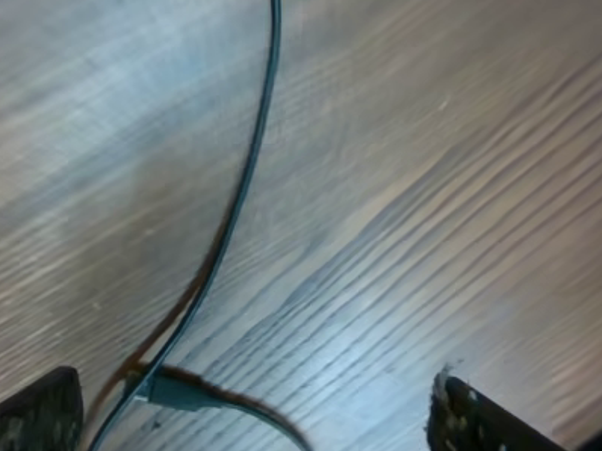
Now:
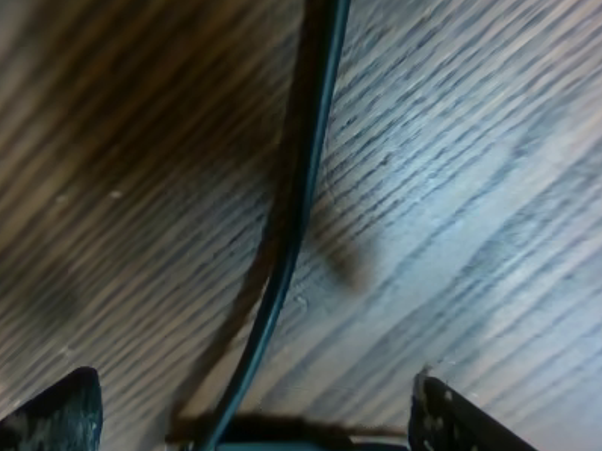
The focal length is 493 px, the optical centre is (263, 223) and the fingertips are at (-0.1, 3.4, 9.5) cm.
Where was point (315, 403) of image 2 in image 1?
[209, 368]
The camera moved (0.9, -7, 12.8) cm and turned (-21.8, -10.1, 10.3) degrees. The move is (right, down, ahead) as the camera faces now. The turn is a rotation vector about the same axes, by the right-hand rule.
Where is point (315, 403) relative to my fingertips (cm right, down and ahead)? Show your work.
Match in image 1: (209, 368)
Lens distortion: small
Without the rotation = (209, 368) rotated by (21.8, 10.1, -10.3) degrees = (306, 176)
Shift in y = 176 - 403 = -227 px
Pixels from centre = 176 - 223 = -47 px
Depth = (focal length · move down - pixels from centre · move ahead) / shift = (493 · (-7) - (-47) · 12.8) / (-227) = (-3451 - (-601.6)) / (-227) = -2849.4 / (-227) = 12.6 cm
Right of the camera = (x - centre x) · depth / focal length = (315 - 263) · 12.6 / 493 = 1.3 cm
Down from the camera = (y - centre y) · depth / focal length = (403 - 223) · 12.6 / 493 = 4.6 cm
Offset = (right, down, depth) - fingertips = (1.3, 4.6, 12.6) - (-0.1, 3.4, 9.5) = (1.4, 1.2, 3.1) cm
Between the fingers? no
